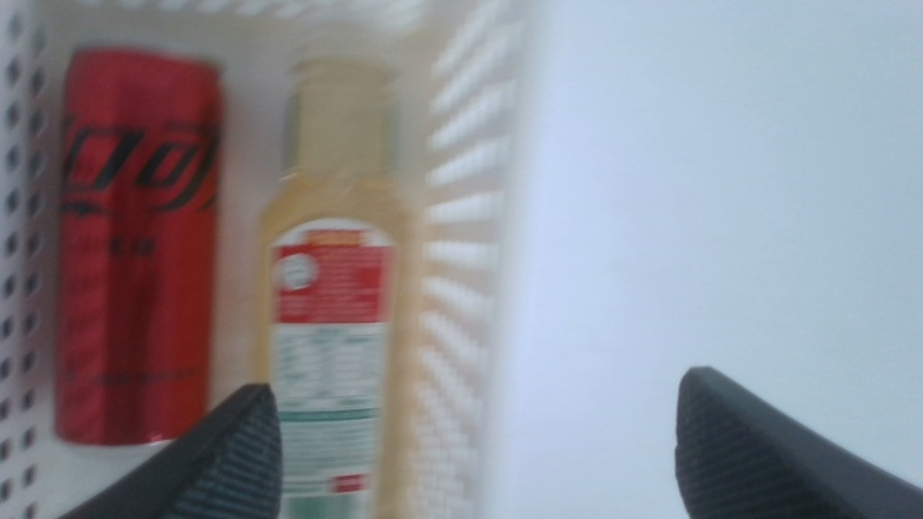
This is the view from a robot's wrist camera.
If this photo were flipped upside down, would the red can located at (142, 95) appear below the tall yellow-liquid bottle located at (335, 237)? Answer: yes
Reading the scene right to left like a line of text, which comes first, the red can located at (142, 95) or the tall yellow-liquid bottle located at (335, 237)? Answer: the tall yellow-liquid bottle
Counting objects from the left edge of the photo, would the tall yellow-liquid bottle located at (335, 237) be counted before the red can located at (142, 95)? Answer: no
If the gripper ignored the item closer to the image's top edge, which of the red can located at (142, 95) or the tall yellow-liquid bottle located at (335, 237) would it pick? Answer: the tall yellow-liquid bottle
